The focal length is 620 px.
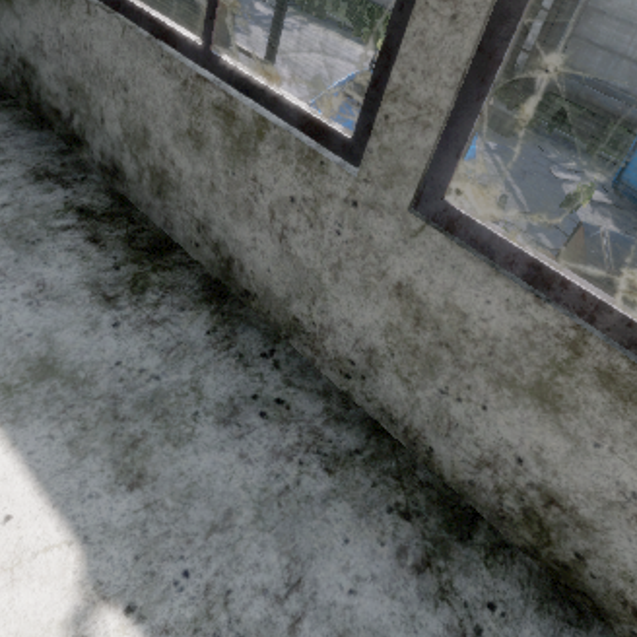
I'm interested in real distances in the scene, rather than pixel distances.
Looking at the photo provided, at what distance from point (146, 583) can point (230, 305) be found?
107cm

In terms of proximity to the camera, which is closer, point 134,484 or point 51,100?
point 134,484

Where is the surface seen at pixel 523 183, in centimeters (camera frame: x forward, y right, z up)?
(1443, 478, 323)

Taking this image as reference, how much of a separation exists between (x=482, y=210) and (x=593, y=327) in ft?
18.7

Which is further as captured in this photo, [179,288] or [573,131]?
[573,131]

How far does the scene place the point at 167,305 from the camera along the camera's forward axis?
243 centimetres

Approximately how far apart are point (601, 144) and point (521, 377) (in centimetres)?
1725

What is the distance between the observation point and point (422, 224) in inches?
71.5

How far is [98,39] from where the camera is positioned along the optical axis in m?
2.49

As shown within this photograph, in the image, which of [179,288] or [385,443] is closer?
[385,443]

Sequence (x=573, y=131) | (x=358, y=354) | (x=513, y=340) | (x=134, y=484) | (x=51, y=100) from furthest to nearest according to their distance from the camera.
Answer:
(x=573, y=131), (x=51, y=100), (x=358, y=354), (x=134, y=484), (x=513, y=340)

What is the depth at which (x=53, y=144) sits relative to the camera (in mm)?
2980

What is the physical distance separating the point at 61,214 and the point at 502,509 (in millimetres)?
2048

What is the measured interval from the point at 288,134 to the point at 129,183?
3.56ft

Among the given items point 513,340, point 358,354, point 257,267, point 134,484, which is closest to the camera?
point 513,340

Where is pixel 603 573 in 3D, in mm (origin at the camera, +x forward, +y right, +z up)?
(1942, 789, -685)

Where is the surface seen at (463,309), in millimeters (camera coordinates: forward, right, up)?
(1856, 418, 41)

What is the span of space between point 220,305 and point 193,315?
5.0 inches

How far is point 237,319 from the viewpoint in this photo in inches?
97.4

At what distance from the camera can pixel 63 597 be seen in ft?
5.46

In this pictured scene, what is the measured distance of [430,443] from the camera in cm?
218

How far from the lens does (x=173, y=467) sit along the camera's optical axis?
1979 millimetres

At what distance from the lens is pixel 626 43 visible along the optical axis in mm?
18325
